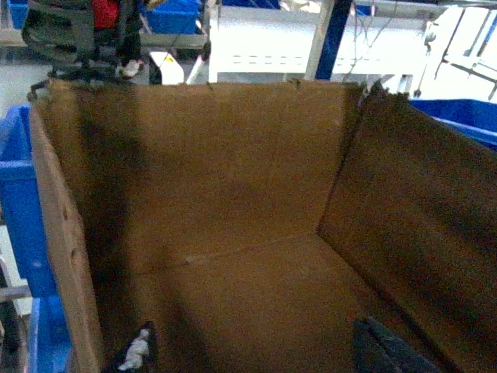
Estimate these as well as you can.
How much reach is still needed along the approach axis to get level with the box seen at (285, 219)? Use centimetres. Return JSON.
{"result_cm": 35.1}
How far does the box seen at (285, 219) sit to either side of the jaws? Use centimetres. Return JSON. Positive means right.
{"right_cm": 6.6}
